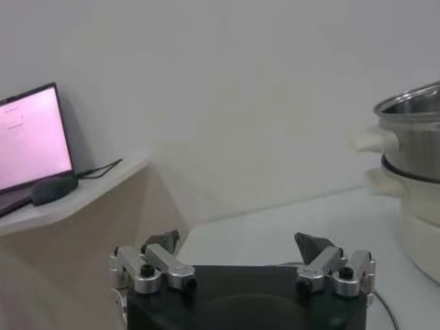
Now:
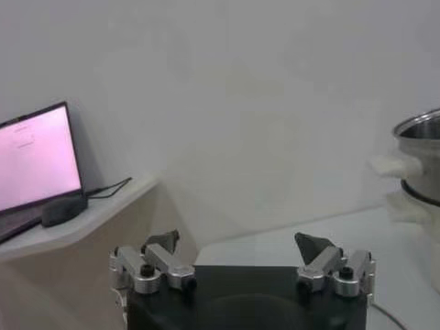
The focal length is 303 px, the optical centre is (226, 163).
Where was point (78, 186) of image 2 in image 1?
[69, 167]
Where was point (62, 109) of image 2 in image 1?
[51, 90]
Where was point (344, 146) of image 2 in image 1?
[331, 127]
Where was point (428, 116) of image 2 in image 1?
[410, 95]
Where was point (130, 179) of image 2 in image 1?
[121, 160]
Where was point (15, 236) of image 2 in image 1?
[5, 215]
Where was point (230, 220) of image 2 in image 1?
[220, 201]
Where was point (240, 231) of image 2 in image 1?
[230, 211]
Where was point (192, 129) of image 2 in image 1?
[182, 111]
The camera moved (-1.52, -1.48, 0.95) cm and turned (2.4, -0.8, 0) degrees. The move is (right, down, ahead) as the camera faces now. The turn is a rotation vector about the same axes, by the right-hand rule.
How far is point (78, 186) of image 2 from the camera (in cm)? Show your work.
Match in image 1: (69, 167)
Lens distortion: small
Corrected for the turn = (69, 167) rotated by (-2.4, 0.8, 0) degrees = (74, 180)
Parallax in y = 180 - 186 = -6 px, too small to triangulate
Depth by eye ≈ 75.2 cm
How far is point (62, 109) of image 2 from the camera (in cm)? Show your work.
Match in image 1: (51, 90)
Lens distortion: small
Corrected for the turn = (51, 90) rotated by (-2.4, 0.8, 0) degrees = (58, 104)
Parallax in y = 104 - 109 = -5 px, too small to triangulate
Depth by eye ≈ 76.3 cm
